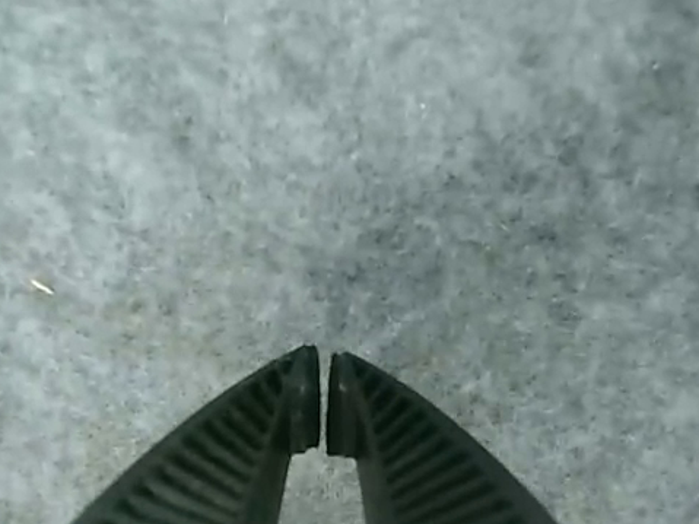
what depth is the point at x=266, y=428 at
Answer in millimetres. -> The depth is 106 millimetres.
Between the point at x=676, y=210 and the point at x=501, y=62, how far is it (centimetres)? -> Just about 4.9 centimetres.
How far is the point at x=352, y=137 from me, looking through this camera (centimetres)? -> It's about 13.1 centimetres away.
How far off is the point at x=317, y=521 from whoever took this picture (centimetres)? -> The camera is 14.9 centimetres from the point at x=317, y=521.
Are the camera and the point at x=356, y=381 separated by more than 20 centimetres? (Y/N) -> N
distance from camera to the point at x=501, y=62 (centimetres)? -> Close to 12.9 centimetres.
